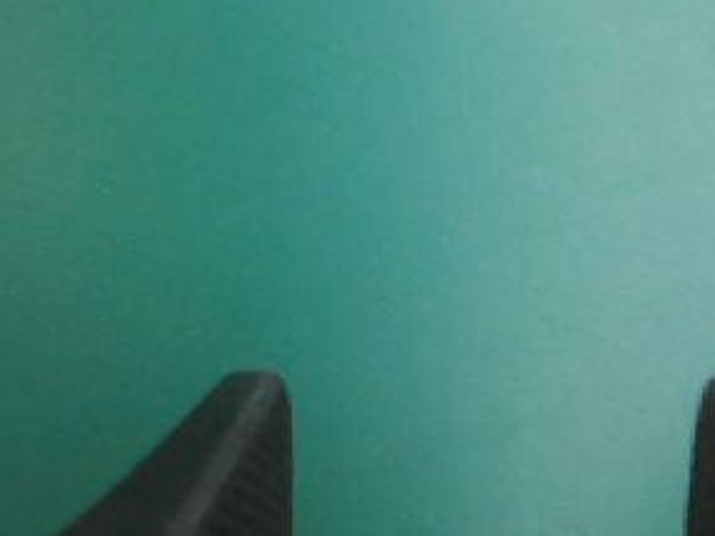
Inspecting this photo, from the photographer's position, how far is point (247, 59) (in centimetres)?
32.8

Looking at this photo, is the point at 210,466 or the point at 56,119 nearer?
the point at 210,466

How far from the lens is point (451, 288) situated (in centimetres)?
29.6

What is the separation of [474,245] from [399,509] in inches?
2.47

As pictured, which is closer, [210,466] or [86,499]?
[210,466]

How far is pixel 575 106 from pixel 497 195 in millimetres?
28

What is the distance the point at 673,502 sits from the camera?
26.9cm

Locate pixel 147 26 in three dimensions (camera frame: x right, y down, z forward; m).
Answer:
(-0.057, -0.066, 0.341)

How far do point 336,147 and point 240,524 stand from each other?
0.713 feet

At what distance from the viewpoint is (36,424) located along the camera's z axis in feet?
1.076

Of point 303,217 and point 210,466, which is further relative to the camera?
point 303,217

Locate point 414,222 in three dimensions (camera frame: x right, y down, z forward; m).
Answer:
(0.014, -0.011, 0.303)

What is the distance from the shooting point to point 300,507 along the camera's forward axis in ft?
0.979

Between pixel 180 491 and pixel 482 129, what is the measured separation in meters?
0.214

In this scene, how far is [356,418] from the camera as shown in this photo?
298mm

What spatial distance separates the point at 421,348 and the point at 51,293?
0.335 ft

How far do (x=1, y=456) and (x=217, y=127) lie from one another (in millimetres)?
98

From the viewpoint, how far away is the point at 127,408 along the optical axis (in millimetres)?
320

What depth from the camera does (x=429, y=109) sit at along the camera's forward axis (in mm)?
307

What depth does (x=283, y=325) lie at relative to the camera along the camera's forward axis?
1.016ft

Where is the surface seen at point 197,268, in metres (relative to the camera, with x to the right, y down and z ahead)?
(-0.040, 0.000, 0.321)
